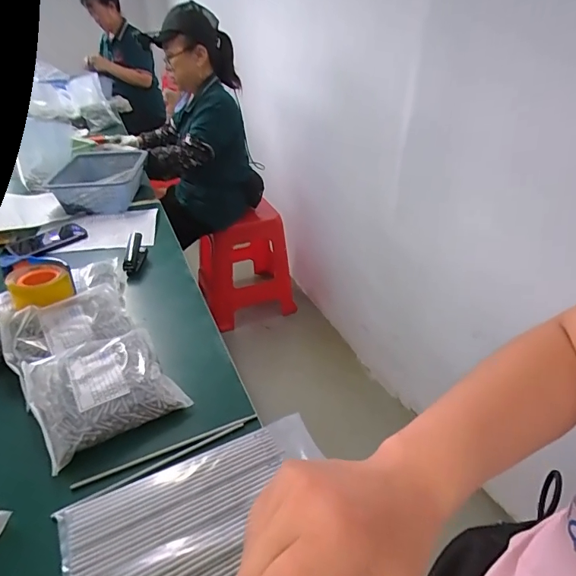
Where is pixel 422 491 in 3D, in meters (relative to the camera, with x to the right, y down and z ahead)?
(0.068, 0.103, 0.217)

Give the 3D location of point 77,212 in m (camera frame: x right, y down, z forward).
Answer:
(-0.523, -0.187, 1.065)

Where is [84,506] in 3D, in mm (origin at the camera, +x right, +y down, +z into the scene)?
(-240, 258, 506)

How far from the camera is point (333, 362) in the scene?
1.877 meters

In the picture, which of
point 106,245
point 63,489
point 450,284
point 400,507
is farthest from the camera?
point 450,284

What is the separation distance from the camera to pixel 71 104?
1533mm

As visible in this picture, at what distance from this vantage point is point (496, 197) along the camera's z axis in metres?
1.161

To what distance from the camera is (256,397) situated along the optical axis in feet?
5.748

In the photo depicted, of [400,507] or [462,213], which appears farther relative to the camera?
[462,213]

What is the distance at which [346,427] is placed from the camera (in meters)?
1.732

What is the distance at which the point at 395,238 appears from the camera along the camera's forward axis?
130.6 centimetres

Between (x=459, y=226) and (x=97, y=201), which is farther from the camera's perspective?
(x=459, y=226)

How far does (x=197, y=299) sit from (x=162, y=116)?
1.613 meters

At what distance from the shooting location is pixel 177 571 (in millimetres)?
451

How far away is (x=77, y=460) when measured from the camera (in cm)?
56.1

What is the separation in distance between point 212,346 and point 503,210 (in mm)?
918

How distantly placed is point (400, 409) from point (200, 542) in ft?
4.582

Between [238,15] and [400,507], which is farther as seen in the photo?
[238,15]

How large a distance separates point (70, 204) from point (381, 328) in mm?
1001

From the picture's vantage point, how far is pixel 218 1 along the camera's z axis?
117.0 cm

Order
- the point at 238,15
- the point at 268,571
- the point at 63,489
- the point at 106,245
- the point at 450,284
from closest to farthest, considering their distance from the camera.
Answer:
the point at 268,571 < the point at 63,489 < the point at 106,245 < the point at 238,15 < the point at 450,284

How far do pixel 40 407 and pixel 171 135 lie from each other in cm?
110.1

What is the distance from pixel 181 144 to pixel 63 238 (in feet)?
1.617
